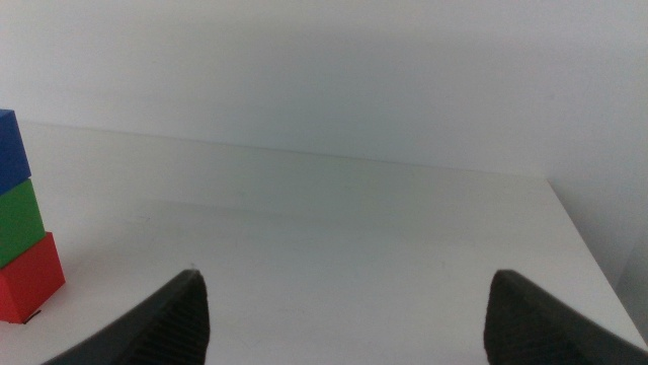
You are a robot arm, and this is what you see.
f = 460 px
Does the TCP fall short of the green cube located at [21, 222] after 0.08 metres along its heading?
yes

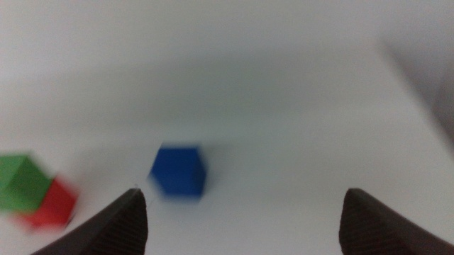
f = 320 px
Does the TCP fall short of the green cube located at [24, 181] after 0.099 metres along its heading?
yes

